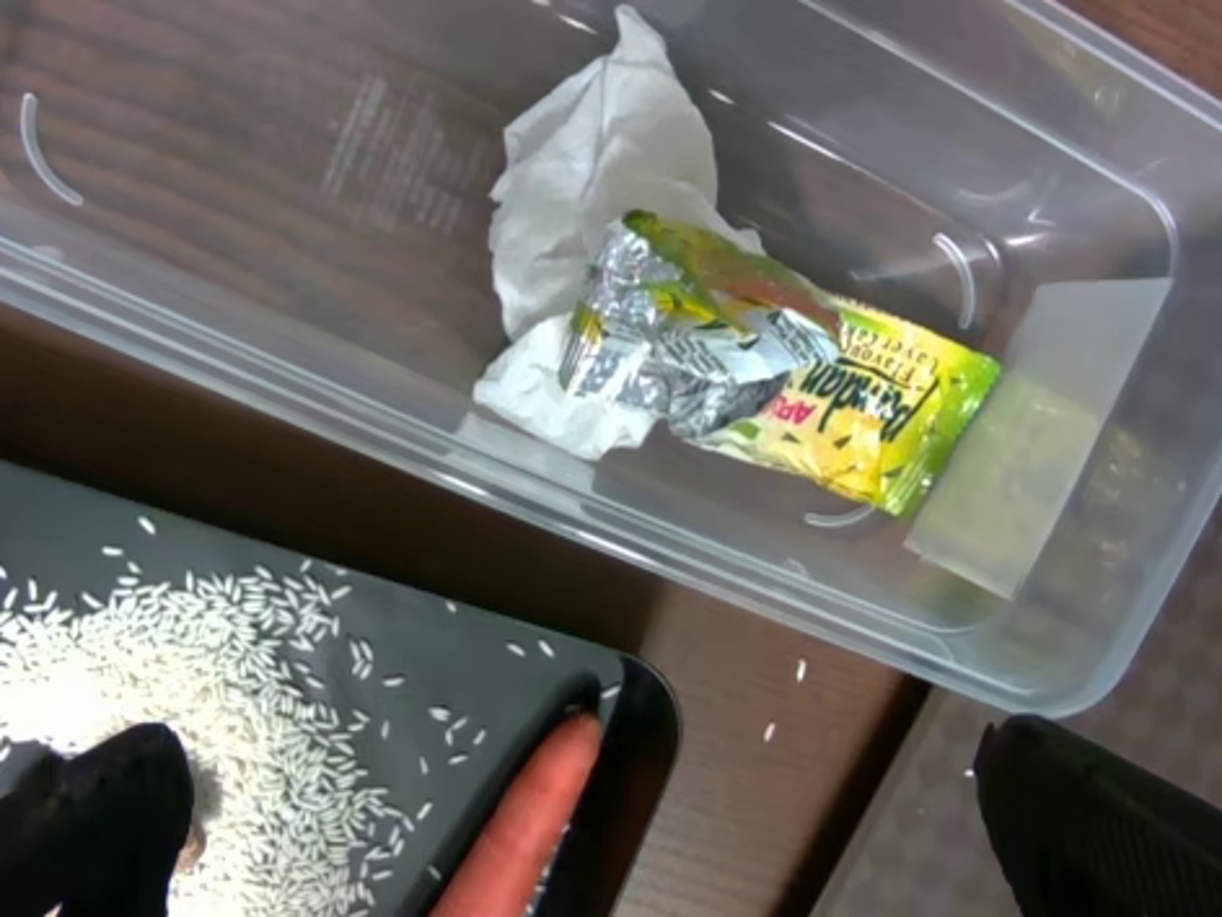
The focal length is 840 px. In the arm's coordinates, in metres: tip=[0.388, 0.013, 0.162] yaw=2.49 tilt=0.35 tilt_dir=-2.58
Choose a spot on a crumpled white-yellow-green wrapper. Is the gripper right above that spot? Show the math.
Crumpled white-yellow-green wrapper: at (772, 363)
Going straight down, the gripper lands at: (511, 506)
Offset right in the picture ≈ 0.053 m
Offset up in the picture ≈ 0.046 m
Picture right, in the arm's axes = (cos(yaw), sin(yaw)) = (cos(2.49), sin(2.49)) = (-0.795, 0.606)
Picture up, in the arm's axes = (-sin(yaw), cos(yaw)) = (-0.606, -0.795)
Move = offset right * picture right + offset up * picture up = 0.053 * (-0.795, 0.606) + 0.046 * (-0.606, -0.795) = (-0.070, -0.004) m
Goal = tip + move = (0.388, 0.013) + (-0.070, -0.004) = (0.318, 0.009) m
Distance to move = sqrt((-0.070)^2 + (-0.004)^2) = 0.070 m
Lined up (within 0.02 m)? 0.070 >= 0.02, so no
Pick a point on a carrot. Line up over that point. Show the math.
Carrot: at (539, 817)
Going straight down, the gripper lands at: (511, 506)
Offset right in the picture ≈ 0.009 m
Offset up in the picture ≈ -0.095 m
Picture right, in the arm's axes = (cos(yaw), sin(yaw)) = (cos(2.49), sin(2.49)) = (-0.795, 0.606)
Picture up, in the arm's axes = (-sin(yaw), cos(yaw)) = (-0.606, -0.795)
Move = offset right * picture right + offset up * picture up = 0.009 * (-0.795, 0.606) + (-0.095) * (-0.606, -0.795) = (0.050, 0.081) m
Goal = tip + move = (0.388, 0.013) + (0.050, 0.081) = (0.438, 0.094) m
Distance to move = sqrt(0.050^2 + 0.081^2) = 0.095 m
Lined up before moving (within 0.02 m)? 0.095 >= 0.02, so no
